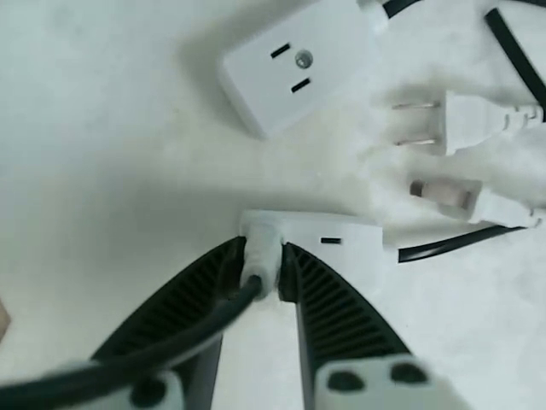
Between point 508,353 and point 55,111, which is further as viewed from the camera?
point 508,353

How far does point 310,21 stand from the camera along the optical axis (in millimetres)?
118

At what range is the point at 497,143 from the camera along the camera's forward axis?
137 millimetres

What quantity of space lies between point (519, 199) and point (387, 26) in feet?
0.25

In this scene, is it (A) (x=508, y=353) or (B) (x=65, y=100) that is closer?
(B) (x=65, y=100)

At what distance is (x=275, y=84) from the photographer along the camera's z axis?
0.12m

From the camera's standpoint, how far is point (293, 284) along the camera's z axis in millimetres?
118

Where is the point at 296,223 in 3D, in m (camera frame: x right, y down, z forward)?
(0.010, 0.008, 0.135)

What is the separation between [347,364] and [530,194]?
107mm

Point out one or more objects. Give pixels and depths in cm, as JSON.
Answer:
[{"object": "loose plug", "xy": [479, 120], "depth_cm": 12.9}, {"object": "outlet socket", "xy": [294, 63], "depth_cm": 12.0}]

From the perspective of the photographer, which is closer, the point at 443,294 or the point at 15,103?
the point at 15,103

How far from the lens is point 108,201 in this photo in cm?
13.4

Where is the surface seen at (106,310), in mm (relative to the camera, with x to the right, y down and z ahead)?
(-59, 40, 142)

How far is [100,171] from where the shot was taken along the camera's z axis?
132mm

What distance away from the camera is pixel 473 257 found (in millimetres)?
145

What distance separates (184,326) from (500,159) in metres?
0.12

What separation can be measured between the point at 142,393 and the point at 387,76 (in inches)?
4.56

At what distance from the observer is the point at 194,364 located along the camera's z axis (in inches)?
3.29
